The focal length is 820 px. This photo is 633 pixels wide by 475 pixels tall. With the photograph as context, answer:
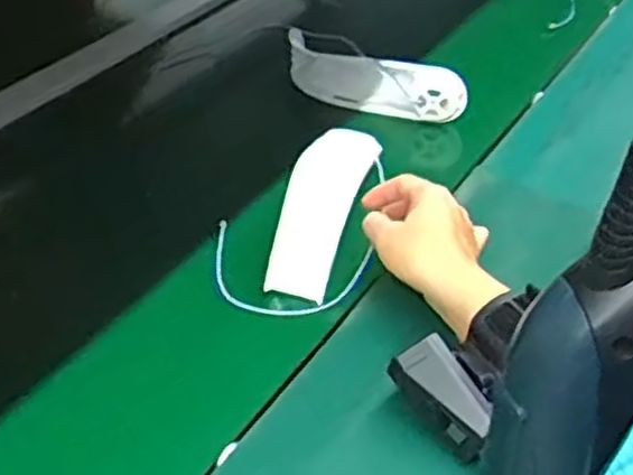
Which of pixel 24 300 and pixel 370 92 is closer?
pixel 370 92

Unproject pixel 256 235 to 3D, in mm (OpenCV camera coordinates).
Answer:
(-43, -1, 588)

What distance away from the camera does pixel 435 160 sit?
2.476 ft

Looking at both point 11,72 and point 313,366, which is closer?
point 313,366

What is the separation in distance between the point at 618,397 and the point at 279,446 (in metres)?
0.300

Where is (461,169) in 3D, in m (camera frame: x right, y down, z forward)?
(0.133, -0.062, 0.749)

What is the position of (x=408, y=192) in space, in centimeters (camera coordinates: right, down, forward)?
(6.3, -3.1, 55.9)

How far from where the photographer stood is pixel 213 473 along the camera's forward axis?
1.561 feet

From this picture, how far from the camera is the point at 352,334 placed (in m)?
0.531

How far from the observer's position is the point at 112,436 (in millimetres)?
558

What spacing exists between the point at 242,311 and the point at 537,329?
374mm

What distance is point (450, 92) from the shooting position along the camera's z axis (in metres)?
0.716

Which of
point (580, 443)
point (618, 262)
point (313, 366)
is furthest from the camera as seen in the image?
point (313, 366)

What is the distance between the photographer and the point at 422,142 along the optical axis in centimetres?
74.9

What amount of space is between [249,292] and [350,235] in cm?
8.1

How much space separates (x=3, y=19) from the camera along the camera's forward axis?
1153 millimetres

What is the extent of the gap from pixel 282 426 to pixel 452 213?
0.567 feet

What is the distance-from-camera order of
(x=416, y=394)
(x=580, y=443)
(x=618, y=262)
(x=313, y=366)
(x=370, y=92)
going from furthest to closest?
1. (x=370, y=92)
2. (x=313, y=366)
3. (x=416, y=394)
4. (x=580, y=443)
5. (x=618, y=262)

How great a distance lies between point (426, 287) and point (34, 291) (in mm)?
791

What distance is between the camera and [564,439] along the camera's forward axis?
228mm

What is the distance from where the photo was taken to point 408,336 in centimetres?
51.7

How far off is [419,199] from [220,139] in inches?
19.33
